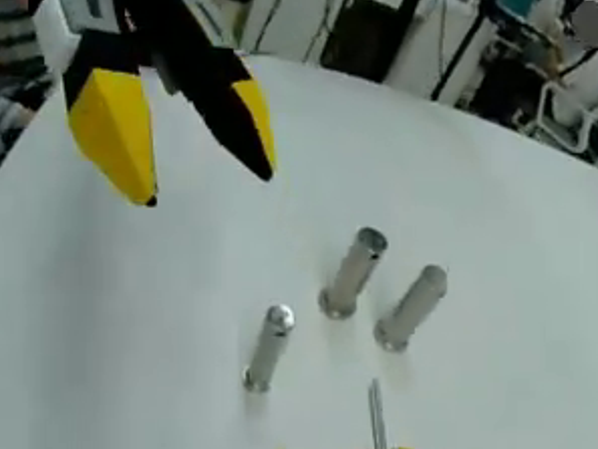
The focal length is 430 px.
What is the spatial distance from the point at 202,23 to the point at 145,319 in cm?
16.3

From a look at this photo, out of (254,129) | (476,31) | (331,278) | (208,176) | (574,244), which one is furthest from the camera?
(476,31)

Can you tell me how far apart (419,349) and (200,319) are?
0.484 ft

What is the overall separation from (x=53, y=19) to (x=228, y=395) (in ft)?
0.646

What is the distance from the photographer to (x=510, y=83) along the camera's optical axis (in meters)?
2.096

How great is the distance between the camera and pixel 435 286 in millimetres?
230

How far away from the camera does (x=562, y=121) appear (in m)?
1.949

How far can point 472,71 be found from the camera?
6.727ft

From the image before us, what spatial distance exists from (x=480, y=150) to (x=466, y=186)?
0.128 metres

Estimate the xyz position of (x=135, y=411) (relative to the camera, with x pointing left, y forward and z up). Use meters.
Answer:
(0.088, 0.194, -0.092)

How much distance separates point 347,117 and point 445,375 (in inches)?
12.76

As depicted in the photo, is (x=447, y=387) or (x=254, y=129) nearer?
(x=254, y=129)

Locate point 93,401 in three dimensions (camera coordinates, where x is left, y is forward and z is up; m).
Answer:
(0.110, 0.190, -0.087)

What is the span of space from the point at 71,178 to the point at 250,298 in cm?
17.2

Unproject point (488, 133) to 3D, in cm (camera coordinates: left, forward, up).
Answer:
(-29.2, 61.7, 14.9)

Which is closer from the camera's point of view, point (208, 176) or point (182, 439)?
point (182, 439)

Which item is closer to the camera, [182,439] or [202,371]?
[182,439]

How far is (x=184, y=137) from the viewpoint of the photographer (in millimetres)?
371

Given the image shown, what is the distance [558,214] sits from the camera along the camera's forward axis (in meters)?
0.503

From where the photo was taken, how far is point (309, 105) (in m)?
0.483

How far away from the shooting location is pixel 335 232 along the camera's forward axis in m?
0.337

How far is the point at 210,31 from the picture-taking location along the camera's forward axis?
19.0 cm

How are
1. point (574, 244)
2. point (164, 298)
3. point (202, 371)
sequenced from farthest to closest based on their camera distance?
point (574, 244)
point (164, 298)
point (202, 371)
